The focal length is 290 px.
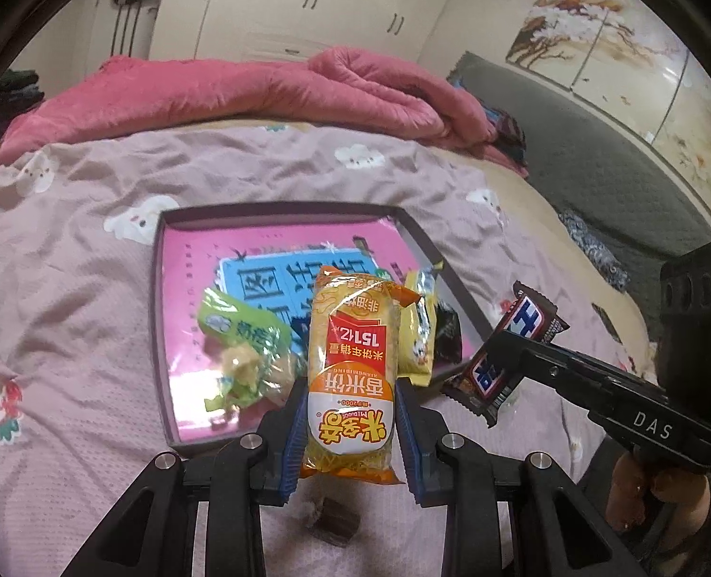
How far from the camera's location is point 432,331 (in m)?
0.226

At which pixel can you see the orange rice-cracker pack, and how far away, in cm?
(349, 379), 10.6 cm

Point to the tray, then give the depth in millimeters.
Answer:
(158,317), 189 millimeters

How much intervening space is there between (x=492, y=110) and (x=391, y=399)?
5.382 feet

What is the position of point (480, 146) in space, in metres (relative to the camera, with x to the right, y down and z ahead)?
(0.577, -0.674, 1.174)

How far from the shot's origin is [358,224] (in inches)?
14.65

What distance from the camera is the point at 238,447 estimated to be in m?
0.071

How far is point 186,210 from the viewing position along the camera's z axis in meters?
0.258

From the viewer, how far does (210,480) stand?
0.060m

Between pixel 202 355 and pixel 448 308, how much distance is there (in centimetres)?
21.8

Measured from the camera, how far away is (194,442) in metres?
0.131

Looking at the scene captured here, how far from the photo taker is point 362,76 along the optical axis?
0.822m

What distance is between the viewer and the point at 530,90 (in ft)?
4.004

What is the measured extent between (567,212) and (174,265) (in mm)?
1416

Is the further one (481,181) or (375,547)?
(481,181)

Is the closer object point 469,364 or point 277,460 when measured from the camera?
point 277,460

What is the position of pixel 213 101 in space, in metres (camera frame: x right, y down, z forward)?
(-0.302, -0.410, 0.486)

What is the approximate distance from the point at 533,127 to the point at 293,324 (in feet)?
5.710

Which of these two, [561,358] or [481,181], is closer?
[561,358]
